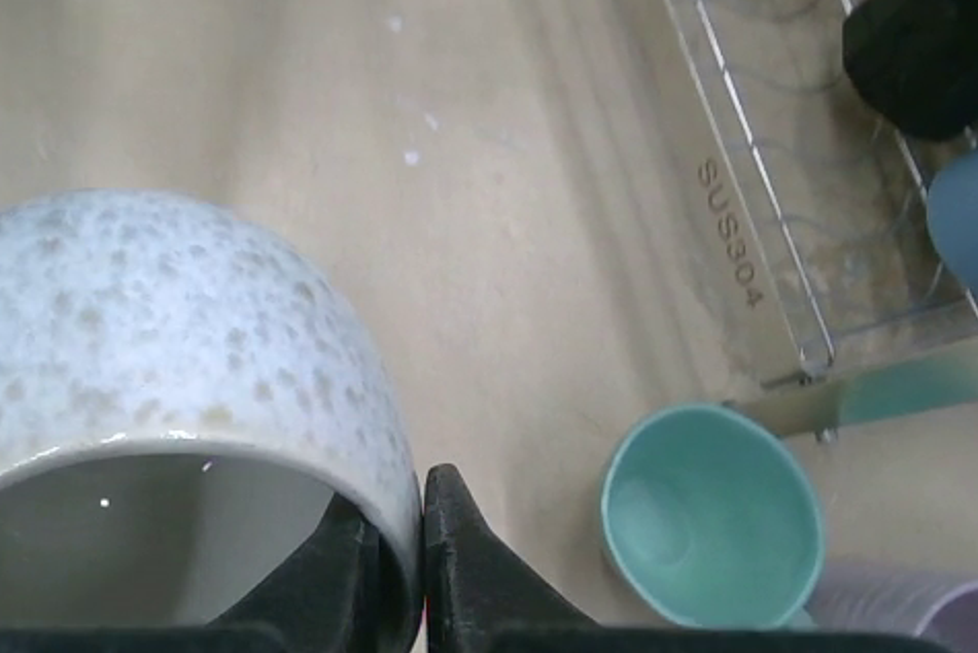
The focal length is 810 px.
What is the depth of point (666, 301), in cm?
39.5
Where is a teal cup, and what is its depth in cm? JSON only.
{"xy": [711, 507], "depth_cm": 36.0}
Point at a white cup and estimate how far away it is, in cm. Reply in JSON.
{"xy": [112, 400], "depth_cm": 9.6}
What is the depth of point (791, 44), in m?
0.438
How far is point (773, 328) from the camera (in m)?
0.327
